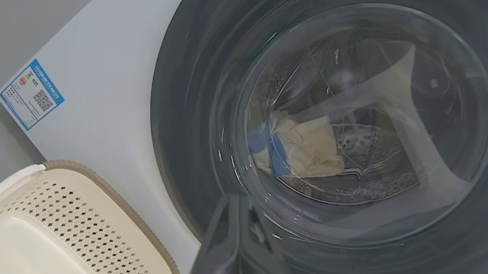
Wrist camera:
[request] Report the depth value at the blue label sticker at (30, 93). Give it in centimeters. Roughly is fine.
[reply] That's 38 cm.
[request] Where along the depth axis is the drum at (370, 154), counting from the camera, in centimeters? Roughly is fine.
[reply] 35 cm.
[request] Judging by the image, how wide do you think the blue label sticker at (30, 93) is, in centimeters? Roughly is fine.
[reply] Roughly 6 cm.
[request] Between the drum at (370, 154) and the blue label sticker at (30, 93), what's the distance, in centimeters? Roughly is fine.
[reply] Roughly 40 cm.
